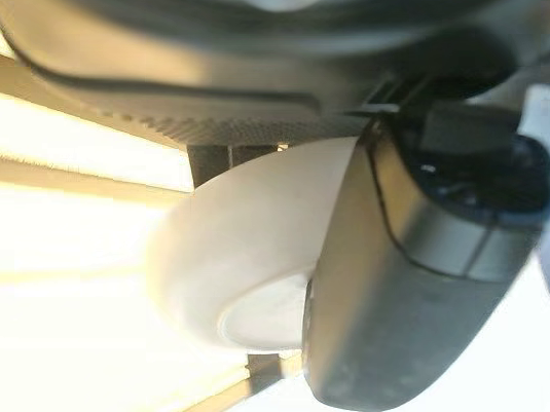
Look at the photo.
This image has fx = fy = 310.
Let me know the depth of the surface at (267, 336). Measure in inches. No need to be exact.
Roughly 5 in.
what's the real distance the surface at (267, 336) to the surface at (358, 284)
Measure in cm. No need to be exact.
Roughly 9 cm.
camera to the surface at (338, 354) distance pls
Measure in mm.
Roughly 76 mm.
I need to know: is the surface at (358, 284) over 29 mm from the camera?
Yes.
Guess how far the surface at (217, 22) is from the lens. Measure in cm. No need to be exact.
Roughly 5 cm.
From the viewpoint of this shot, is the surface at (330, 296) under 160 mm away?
Yes.
